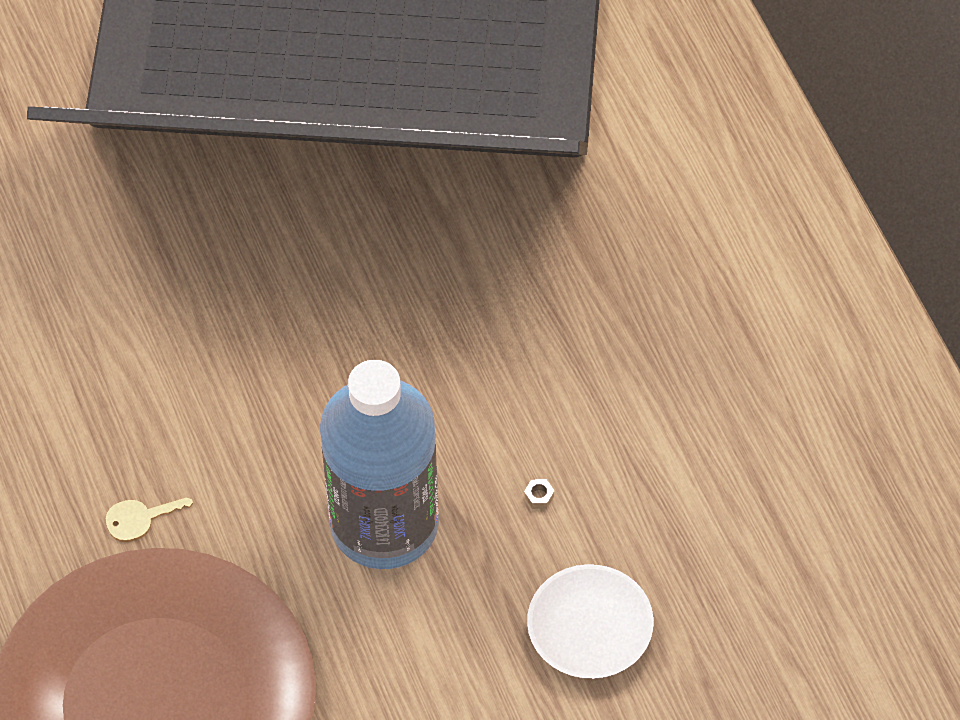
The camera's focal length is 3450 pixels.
Going straight from the key seen at [137, 518] to the spot at pixel [139, 696] covers 0.12 m.
The spot at pixel [163, 40] is at a depth of 2.31 m.
The photo places the laptop seen at [348, 72] at a depth of 2.30 m.
The estimated depth of the bowl seen at [590, 621] from the camera is 2.10 m.
Measured in 3D, the distance from the spot at pixel [163, 40] to the bowl seen at [590, 621] is 0.51 m.
The distance between the camera and the spot at pixel [139, 696] comes out to 2.08 m.
Along the camera's viewing axis, the nut seen at [539, 501] is 2.14 m out.
